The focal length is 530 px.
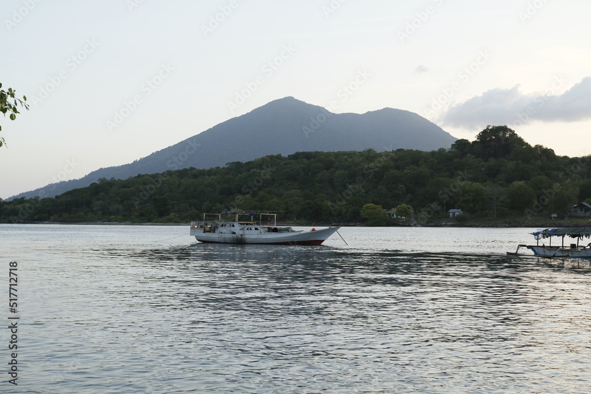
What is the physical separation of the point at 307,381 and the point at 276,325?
750cm

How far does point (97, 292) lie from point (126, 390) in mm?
20198

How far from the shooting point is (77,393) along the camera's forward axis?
13695 mm

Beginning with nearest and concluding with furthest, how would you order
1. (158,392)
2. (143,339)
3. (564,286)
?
(158,392), (143,339), (564,286)

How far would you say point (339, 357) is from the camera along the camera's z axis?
1753 cm

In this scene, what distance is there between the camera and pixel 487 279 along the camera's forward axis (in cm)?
4106

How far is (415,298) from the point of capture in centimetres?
3075

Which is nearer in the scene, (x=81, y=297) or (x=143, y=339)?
(x=143, y=339)

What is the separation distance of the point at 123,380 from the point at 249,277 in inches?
1047

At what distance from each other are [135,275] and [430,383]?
33.3 metres

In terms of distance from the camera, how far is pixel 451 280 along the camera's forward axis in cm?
4006

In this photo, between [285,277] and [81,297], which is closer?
[81,297]

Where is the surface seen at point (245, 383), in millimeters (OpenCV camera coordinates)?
(-1384, 5160, 14688)

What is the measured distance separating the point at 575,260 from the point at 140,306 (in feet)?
182

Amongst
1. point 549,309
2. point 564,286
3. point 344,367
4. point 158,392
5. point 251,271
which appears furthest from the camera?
point 251,271

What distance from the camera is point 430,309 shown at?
26562 millimetres

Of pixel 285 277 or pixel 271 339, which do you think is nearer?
pixel 271 339

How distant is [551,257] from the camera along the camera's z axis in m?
63.1

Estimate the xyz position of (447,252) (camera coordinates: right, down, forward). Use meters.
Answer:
(21.59, 7.88, 75.19)

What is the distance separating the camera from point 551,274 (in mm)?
45969

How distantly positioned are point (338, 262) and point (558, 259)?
28134mm

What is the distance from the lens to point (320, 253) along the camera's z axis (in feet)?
237

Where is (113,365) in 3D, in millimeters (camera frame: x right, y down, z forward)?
(-5594, 5185, 16312)
